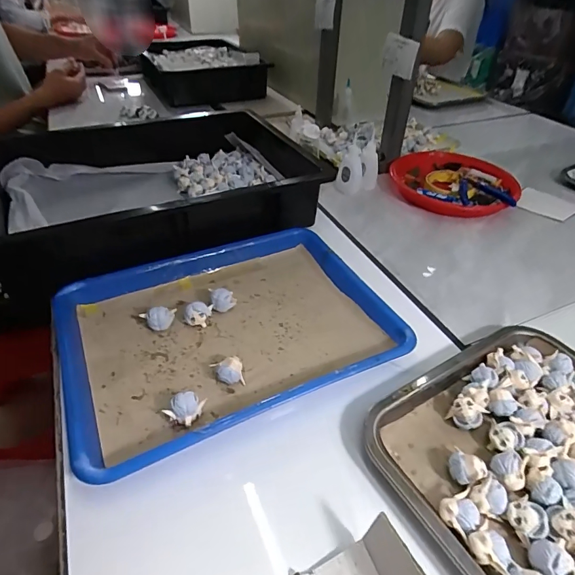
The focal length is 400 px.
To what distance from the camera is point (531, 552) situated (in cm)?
27.6

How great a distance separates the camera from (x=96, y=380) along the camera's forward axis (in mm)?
395

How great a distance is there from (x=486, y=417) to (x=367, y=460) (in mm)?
117

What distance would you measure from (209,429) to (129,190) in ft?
2.137

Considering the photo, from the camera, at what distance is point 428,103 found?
108.0cm

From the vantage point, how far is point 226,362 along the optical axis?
15.18 inches

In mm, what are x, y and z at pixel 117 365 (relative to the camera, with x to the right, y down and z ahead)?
(-176, 81, 412)

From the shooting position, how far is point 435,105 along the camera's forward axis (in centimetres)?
109.0

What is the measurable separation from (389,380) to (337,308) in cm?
10.7

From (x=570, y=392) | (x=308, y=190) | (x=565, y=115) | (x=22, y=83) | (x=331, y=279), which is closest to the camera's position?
(x=570, y=392)

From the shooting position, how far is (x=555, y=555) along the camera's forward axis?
0.263m

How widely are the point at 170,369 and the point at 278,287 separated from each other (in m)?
0.174

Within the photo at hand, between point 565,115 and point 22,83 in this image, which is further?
point 565,115

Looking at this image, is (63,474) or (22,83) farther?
(22,83)

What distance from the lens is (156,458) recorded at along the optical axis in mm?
309

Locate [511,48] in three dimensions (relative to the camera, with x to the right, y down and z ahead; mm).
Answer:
(959, -1026, 1710)

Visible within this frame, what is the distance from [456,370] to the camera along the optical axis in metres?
0.389

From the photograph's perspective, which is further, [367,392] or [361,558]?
[367,392]

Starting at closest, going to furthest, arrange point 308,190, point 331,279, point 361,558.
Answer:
point 361,558 → point 331,279 → point 308,190

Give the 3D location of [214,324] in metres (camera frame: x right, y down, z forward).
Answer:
(-0.084, 0.042, 0.457)

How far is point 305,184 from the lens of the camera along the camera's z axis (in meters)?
0.558

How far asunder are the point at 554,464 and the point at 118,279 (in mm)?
488

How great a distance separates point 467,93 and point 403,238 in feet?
2.592
